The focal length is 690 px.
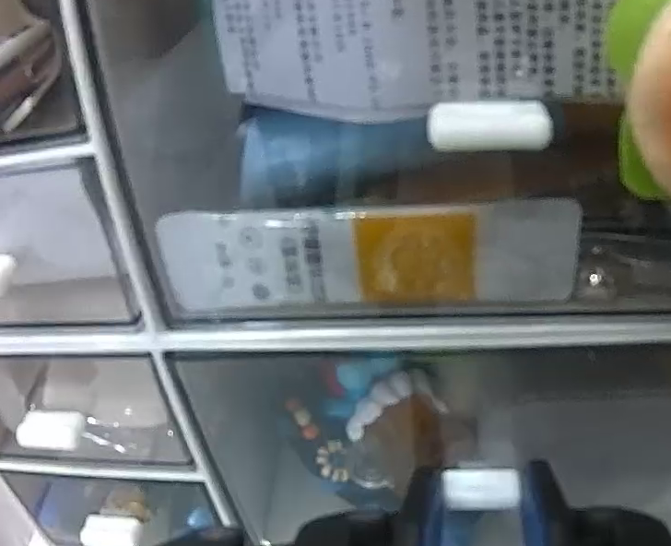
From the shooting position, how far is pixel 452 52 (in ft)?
0.358

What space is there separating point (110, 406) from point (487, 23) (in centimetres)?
12.5

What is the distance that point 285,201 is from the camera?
0.434ft

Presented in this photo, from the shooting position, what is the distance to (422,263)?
0.131 metres

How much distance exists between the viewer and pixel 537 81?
11.0 centimetres

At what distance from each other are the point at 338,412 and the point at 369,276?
0.041 metres

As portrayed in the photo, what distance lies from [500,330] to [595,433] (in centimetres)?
4.3

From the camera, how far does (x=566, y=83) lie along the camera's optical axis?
0.360 ft

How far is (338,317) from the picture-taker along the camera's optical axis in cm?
14.1

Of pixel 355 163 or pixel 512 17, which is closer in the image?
pixel 512 17

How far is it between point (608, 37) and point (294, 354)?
91 millimetres

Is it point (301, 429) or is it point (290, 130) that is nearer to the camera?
point (290, 130)

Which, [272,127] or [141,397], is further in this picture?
[141,397]

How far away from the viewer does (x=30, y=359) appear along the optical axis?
15.6 centimetres

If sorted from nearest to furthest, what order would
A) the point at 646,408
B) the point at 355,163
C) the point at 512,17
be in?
1. the point at 512,17
2. the point at 355,163
3. the point at 646,408

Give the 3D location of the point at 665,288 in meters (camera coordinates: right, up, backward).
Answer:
(0.067, -0.003, -0.128)

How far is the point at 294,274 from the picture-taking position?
0.136 metres

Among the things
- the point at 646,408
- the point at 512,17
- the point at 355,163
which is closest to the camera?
the point at 512,17

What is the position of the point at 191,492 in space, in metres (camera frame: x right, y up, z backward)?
(-0.042, -0.060, -0.181)

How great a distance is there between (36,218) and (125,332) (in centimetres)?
3.3

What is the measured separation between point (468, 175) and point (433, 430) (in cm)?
6.6

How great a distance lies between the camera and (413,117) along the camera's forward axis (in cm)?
11.7

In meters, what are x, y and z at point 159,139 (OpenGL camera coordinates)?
(-0.034, 0.026, -0.127)
